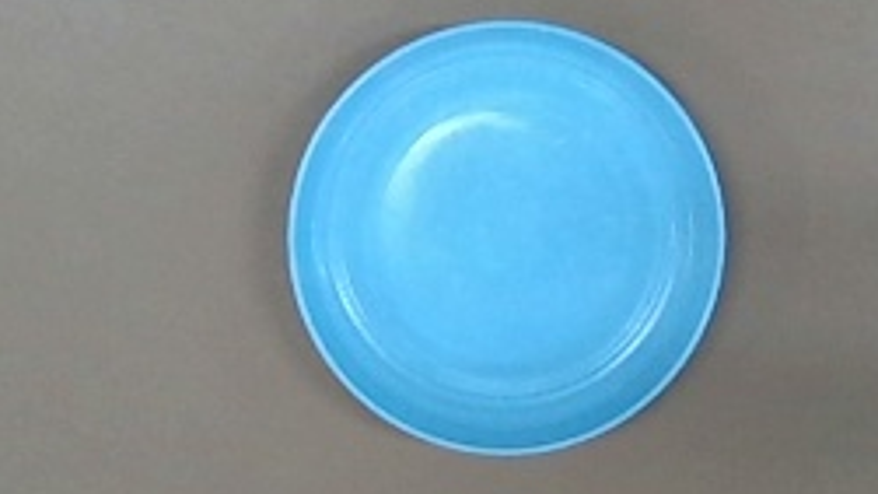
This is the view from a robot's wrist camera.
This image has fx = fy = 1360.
(1) Looking at this photo, what's the depth of the blue plate? (Unit: cm) Leave out the unit.
Solution: 63.8
(2) how wide the blue plate is? (Unit: cm) Leave out the unit.
Solution: 19.7
